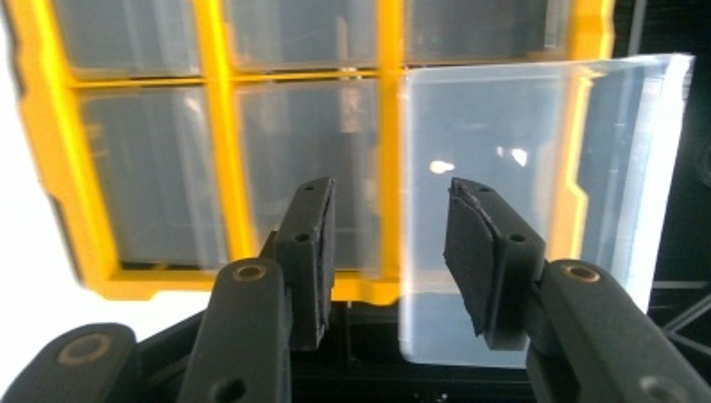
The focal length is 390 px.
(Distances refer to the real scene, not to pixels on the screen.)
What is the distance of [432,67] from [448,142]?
41 mm

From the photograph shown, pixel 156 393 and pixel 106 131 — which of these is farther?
pixel 106 131

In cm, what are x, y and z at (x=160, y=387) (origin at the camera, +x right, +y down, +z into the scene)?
(-3.1, 3.0, 6.2)

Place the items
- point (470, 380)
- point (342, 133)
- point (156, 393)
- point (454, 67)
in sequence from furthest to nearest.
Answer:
point (470, 380) → point (342, 133) → point (454, 67) → point (156, 393)

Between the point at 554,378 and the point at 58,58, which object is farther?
the point at 58,58

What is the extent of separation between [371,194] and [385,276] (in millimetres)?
52

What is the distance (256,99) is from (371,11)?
0.252 feet

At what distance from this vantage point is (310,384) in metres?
1.293

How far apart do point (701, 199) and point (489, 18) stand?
2505 mm

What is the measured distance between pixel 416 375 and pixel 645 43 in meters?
1.820

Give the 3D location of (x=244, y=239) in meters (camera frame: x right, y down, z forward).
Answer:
(-0.067, 0.023, 0.237)

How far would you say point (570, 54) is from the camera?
0.643 feet

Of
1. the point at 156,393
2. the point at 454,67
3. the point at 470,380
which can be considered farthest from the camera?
the point at 470,380

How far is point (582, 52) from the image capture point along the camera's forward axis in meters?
0.192

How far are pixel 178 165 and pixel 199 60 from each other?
66mm

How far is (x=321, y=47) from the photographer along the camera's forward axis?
0.205 m

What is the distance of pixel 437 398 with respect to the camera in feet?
4.036

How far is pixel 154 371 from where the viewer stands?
64 mm

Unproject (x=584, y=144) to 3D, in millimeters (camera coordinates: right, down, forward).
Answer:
(123, -31, 206)

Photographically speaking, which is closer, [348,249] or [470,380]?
[348,249]

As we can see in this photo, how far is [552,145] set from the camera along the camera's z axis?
0.205 m

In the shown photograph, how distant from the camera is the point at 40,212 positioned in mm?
232

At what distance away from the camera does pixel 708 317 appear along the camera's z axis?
123.7cm
